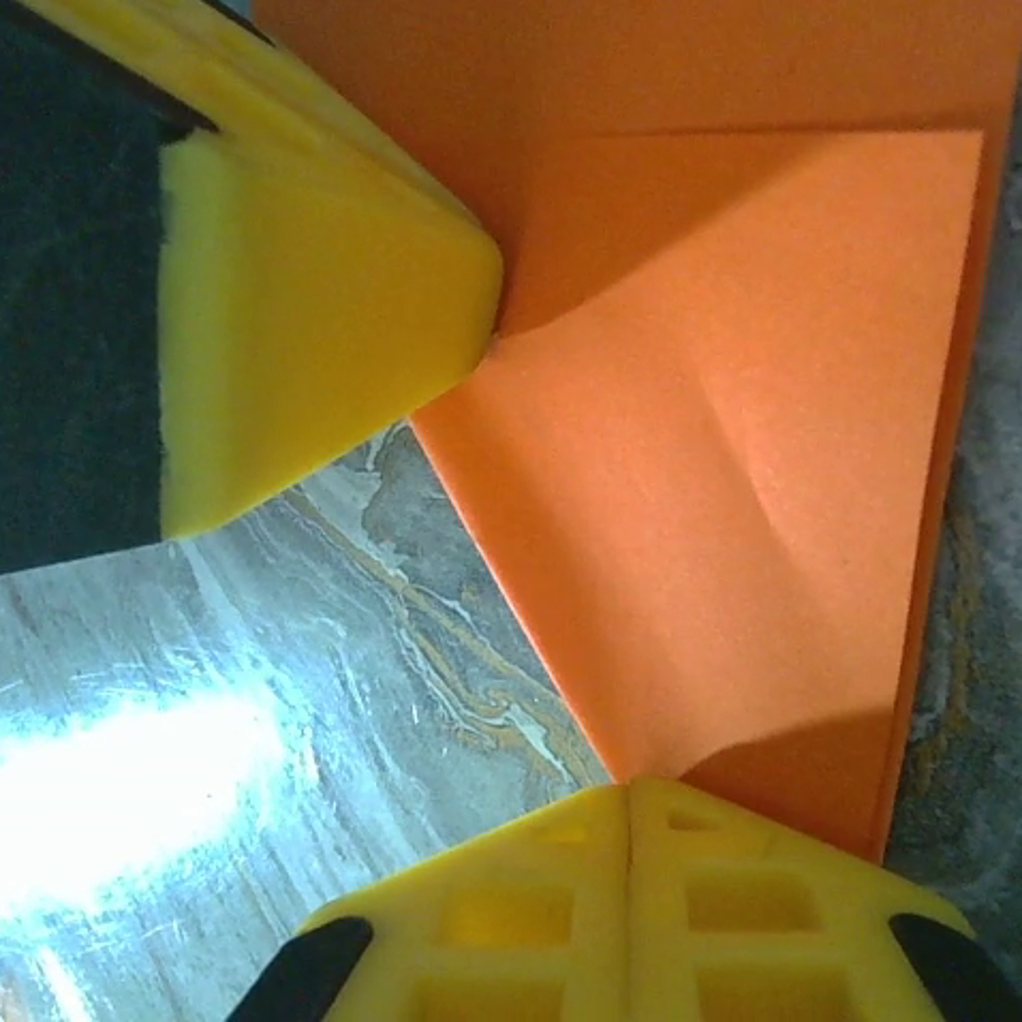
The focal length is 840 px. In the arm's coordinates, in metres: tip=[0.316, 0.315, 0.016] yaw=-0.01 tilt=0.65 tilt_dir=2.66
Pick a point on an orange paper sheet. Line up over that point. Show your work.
Orange paper sheet: at (693, 454)
Spot straight below the gripper: (645, 815)
Error right in the image ≈ 0.009 m
Error up in the image ≈ 0.042 m
Image right, in the arm's axes = (cos(yaw), sin(yaw)) = (cos(-0.01), sin(-0.01)) = (1.000, -0.010)
Image up, in the arm's axes = (-sin(yaw), cos(yaw)) = (0.010, 1.000)
Move = error right · image right + error up · image up = 0.009 · (1.000, -0.010) + 0.042 · (0.010, 1.000) = (0.009, 0.042) m
Target = tip + move = (0.316, 0.315) + (0.009, 0.042) = (0.325, 0.357) m
Length of the move = √(0.009² + 0.042²) = 0.043 m
Lined up already (within 0.02 m)? 0.043 ≥ 0.02, so no
